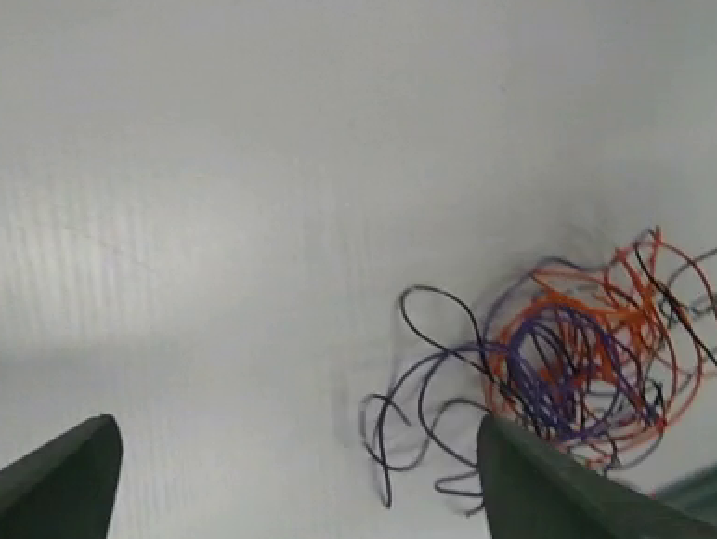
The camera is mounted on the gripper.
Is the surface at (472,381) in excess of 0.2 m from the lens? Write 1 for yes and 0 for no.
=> 1
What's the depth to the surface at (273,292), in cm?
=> 27.5 cm
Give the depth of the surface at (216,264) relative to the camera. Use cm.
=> 26.1 cm
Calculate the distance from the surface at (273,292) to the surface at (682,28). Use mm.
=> 301 mm
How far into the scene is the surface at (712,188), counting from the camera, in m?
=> 0.455 m
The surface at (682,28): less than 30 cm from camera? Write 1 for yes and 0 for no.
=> 0
